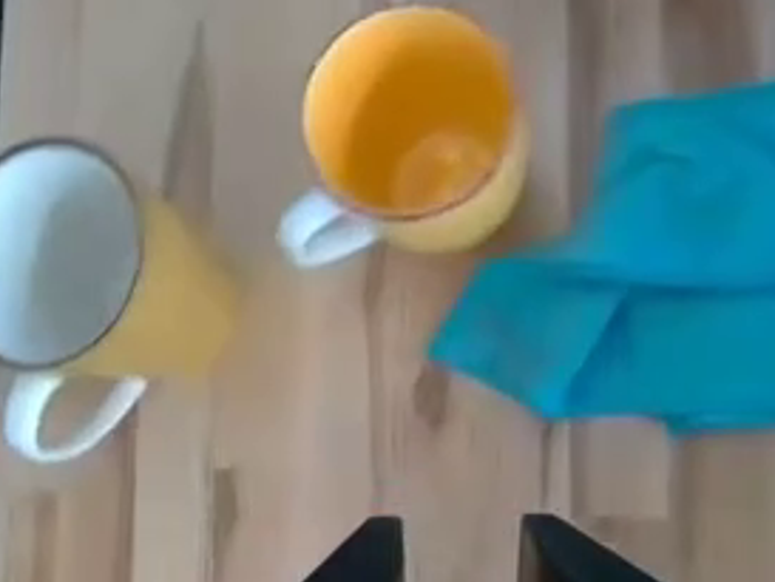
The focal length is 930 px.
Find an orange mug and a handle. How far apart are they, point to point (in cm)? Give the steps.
Orange mug: pixel (413, 120), depth ≈ 41.9 cm
Handle: pixel (325, 234), depth ≈ 39.4 cm
Offset across the image ≈ 6.8 cm
Depth offset = 41.9 - 39.4 = 2.5 cm
Distance = √(offset across the image² + depth offset²) = √(6.8² + 2.5²) = 7.2 cm
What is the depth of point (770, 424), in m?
0.41
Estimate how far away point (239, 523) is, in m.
0.46
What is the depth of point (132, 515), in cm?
47.8
